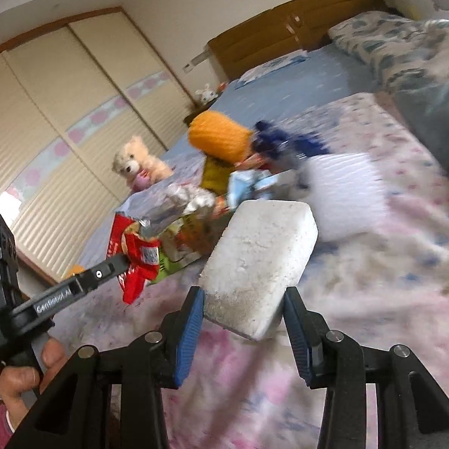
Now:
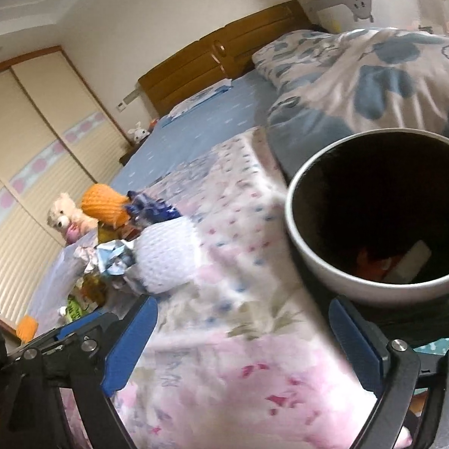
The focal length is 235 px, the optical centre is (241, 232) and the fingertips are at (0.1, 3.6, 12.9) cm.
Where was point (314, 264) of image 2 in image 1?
out of view
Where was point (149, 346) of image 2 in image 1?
[326, 313]
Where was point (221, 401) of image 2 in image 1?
[441, 374]
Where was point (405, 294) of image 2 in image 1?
out of view
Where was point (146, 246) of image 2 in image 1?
[329, 176]
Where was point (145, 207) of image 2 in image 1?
[289, 139]
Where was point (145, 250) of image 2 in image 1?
[326, 180]
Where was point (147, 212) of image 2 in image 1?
[296, 143]
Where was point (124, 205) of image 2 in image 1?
[247, 138]
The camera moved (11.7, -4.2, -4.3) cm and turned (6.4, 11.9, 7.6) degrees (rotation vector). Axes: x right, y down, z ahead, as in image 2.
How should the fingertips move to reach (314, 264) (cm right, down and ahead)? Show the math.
In image 1: out of view, so can't triangulate
Depth by eye ≈ 15.6 cm
Right of the camera ≈ 5.1 cm
Down from the camera ≈ 2.2 cm
From the fingertips = (right, down, depth) - fingertips = (5.1, 2.2, 15.6) - (0.1, 3.6, 12.9) = (5.0, -1.4, 2.7) cm
Is that point where the fingertips would close? no
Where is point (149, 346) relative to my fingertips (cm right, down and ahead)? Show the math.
In image 1: (326, 313)
Lens distortion: too large to triangulate
Depth by eye ≈ 19.5 cm
Right of the camera ≈ -8.9 cm
Down from the camera ≈ 11.0 cm
From the fingertips = (right, down, depth) - fingertips = (-8.9, 11.0, 19.5) - (0.1, 3.6, 12.9) = (-9.0, 7.4, 6.6) cm
Is that point where the fingertips would close? no
